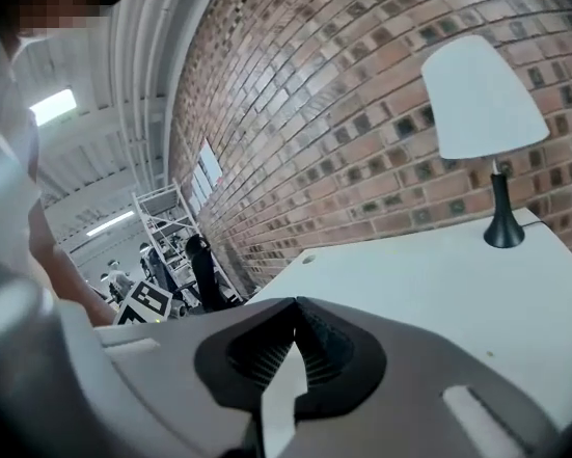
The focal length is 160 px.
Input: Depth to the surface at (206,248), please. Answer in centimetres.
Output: roughly 127.2 cm
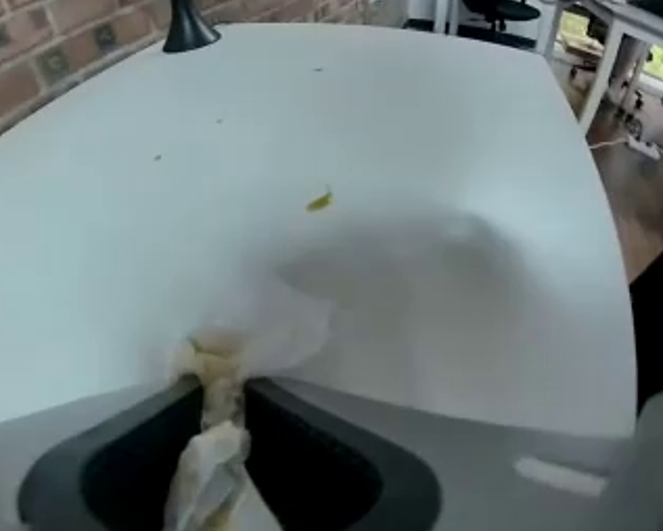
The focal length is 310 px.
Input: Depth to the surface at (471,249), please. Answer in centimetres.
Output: roughly 16.8 cm
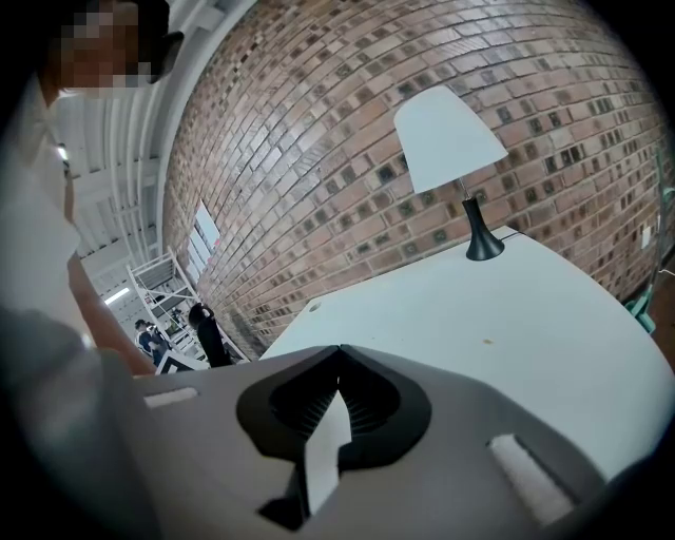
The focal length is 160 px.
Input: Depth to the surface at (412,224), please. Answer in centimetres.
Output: roughly 44.8 cm
